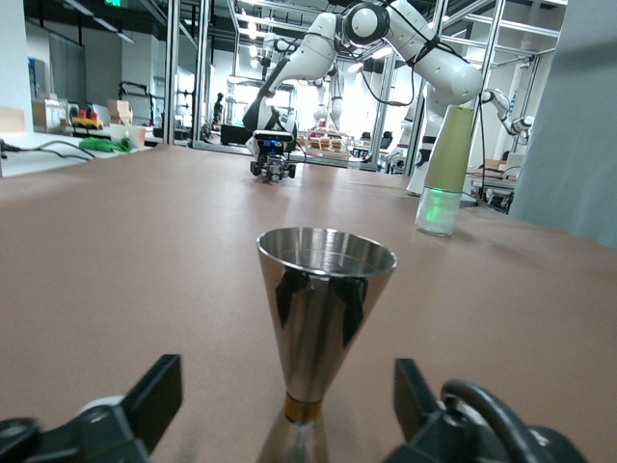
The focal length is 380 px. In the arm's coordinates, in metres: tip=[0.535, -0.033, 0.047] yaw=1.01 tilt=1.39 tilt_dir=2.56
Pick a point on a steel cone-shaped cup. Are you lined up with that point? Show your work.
Steel cone-shaped cup: pixel (327, 309)
Going straight down, the gripper lands at: (287, 377)
Offset right in the image ≈ 0.013 m
Offset up in the image ≈ 0.005 m
Image right, in the arm's axes = (cos(yaw), sin(yaw)) = (cos(1.01), sin(1.01)) = (0.532, 0.847)
Image up, in the arm's axes = (-sin(yaw), cos(yaw)) = (-0.847, 0.532)
Move = offset right * image right + offset up * image up = 0.013 * (0.532, 0.847) + 0.005 * (-0.847, 0.532) = (0.003, 0.014) m
Target = tip + move = (0.535, -0.033) + (0.003, 0.014) = (0.538, -0.019) m
Length of the move = sqrt(0.003^2 + 0.014^2) = 0.014 m
Lined up (within 0.02 m)? 0.014 < 0.02, so yes
